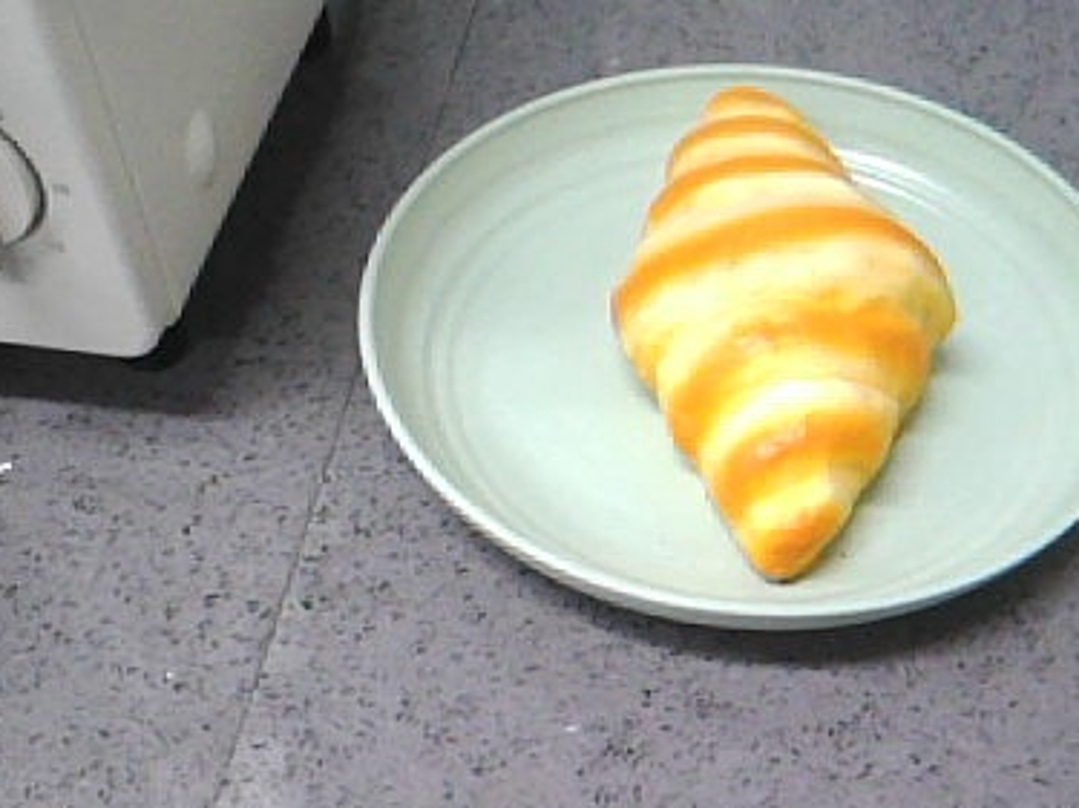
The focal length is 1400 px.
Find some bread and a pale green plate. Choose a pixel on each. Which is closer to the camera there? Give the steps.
Bread: pixel (784, 314), depth ≈ 32.2 cm
Pale green plate: pixel (507, 392), depth ≈ 36.1 cm
Depths: 32.2 < 36.1
Closer to the camera: bread
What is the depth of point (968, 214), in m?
0.390
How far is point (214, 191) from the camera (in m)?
0.351
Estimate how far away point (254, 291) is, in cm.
38.9
